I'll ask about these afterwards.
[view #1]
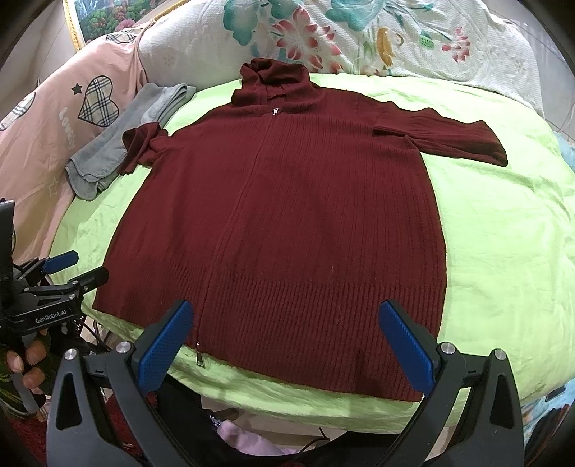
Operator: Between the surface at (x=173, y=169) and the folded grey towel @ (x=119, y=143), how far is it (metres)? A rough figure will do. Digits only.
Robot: 0.33
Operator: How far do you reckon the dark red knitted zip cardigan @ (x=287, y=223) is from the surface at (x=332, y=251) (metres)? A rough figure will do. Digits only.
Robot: 0.06
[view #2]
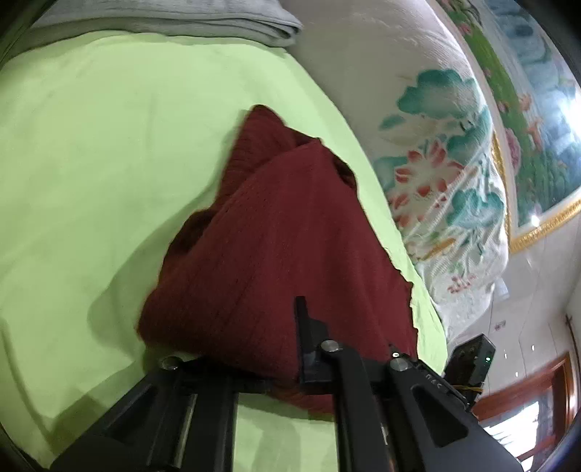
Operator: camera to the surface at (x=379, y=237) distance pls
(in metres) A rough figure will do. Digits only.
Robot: 0.37
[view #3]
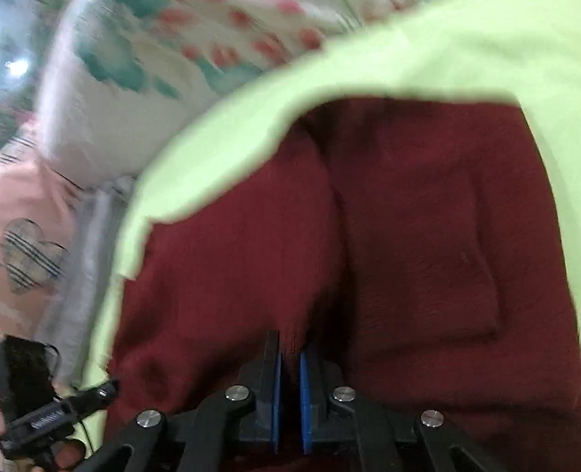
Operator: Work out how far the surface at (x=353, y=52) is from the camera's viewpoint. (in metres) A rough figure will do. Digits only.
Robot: 0.27
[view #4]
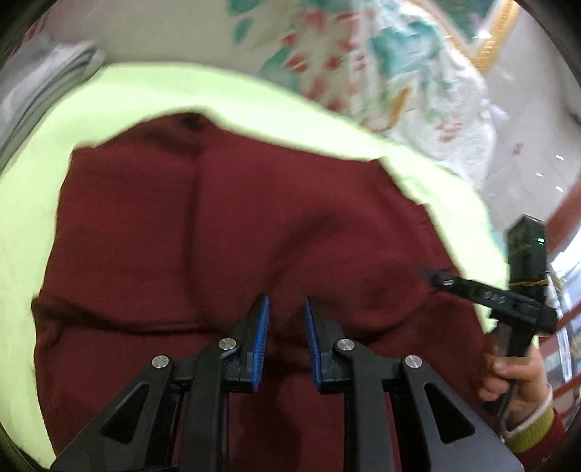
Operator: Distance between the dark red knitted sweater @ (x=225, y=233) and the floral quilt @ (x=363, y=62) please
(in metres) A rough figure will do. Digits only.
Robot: 0.43
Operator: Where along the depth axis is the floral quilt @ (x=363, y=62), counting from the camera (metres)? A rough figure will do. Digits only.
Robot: 0.31
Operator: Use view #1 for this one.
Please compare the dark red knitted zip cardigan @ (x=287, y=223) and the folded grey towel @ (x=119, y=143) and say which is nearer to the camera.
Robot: dark red knitted zip cardigan
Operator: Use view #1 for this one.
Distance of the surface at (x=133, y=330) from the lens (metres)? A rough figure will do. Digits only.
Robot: 0.22
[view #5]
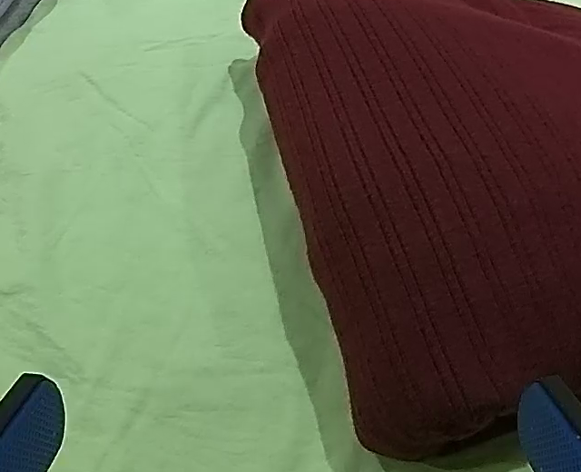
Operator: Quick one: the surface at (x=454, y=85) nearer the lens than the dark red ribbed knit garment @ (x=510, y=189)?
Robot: No
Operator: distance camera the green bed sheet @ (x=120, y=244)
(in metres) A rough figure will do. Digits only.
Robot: 0.27
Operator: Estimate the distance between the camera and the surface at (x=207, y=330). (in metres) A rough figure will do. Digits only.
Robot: 0.23
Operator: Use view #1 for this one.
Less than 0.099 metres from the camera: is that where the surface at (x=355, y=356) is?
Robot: No
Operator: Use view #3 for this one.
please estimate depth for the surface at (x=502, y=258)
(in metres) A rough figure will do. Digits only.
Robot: 0.10
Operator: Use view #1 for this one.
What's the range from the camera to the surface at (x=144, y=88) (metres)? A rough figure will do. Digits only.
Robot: 0.58
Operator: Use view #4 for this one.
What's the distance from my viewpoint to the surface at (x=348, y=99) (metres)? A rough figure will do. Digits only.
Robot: 0.37
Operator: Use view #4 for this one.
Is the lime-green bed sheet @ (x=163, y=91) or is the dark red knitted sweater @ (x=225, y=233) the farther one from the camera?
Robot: lime-green bed sheet
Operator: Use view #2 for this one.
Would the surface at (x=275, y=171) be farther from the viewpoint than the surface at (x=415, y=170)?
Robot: No
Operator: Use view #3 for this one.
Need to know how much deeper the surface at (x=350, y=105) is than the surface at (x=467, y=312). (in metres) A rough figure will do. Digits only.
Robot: 0.10
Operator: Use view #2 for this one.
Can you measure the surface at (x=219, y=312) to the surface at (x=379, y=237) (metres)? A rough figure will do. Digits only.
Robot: 0.36
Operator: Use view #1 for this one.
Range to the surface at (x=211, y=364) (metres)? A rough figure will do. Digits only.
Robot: 0.18
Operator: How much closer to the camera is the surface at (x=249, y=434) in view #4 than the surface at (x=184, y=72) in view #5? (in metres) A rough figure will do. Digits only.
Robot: 0.25
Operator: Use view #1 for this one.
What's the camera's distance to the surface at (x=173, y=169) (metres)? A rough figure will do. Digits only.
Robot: 0.38
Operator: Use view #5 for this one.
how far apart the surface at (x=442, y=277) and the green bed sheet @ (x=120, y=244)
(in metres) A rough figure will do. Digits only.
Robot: 0.16
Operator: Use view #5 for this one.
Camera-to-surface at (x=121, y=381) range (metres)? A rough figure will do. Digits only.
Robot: 0.22
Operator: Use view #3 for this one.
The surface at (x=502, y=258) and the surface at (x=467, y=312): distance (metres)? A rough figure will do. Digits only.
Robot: 0.03
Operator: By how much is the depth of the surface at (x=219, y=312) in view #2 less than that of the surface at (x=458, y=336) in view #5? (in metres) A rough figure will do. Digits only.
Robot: 0.09
